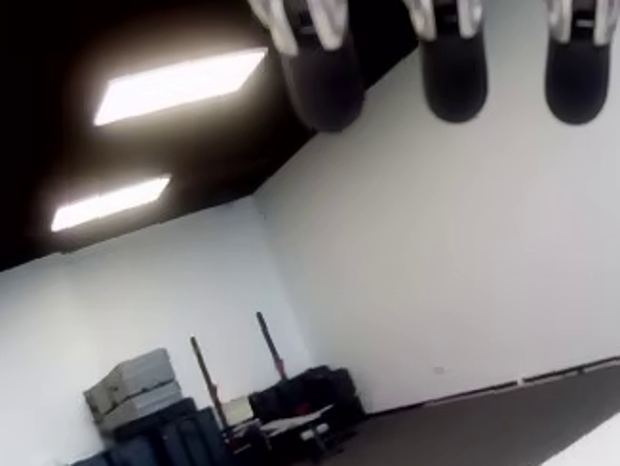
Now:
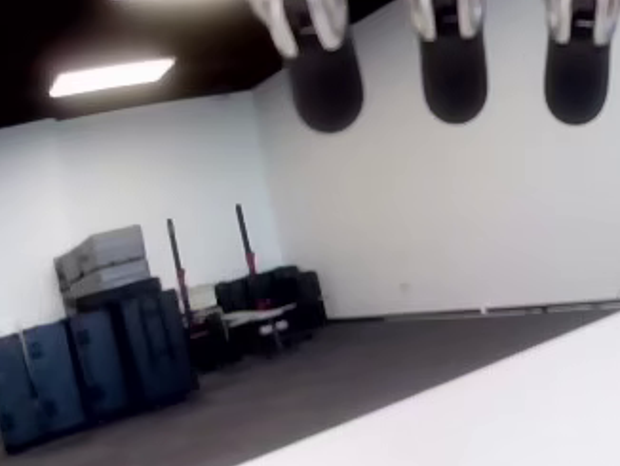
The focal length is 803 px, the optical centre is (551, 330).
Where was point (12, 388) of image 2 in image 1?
out of view
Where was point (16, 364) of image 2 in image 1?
out of view
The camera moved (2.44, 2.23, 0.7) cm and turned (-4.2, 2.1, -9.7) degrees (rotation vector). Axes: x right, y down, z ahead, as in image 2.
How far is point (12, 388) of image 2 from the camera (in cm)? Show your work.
Same point in image 1: out of view, so can't triangulate
Estimated depth ≈ 421.4 cm
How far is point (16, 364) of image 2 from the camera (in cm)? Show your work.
Same point in image 1: out of view, so can't triangulate
Estimated depth ≈ 424.5 cm
